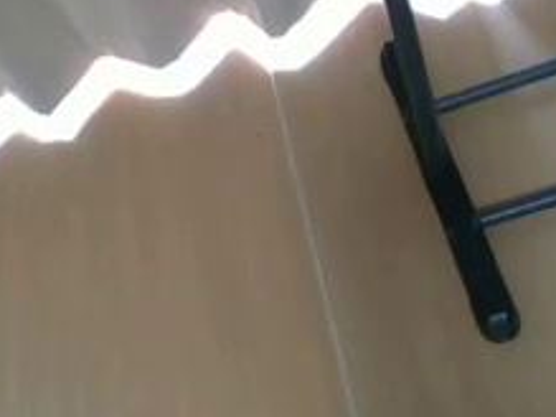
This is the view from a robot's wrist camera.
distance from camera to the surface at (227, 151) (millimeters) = 1060
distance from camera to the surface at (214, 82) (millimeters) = 1119
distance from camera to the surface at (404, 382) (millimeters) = 849
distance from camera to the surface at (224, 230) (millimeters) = 1005
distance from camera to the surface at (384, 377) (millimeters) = 859
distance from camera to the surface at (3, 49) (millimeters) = 1050
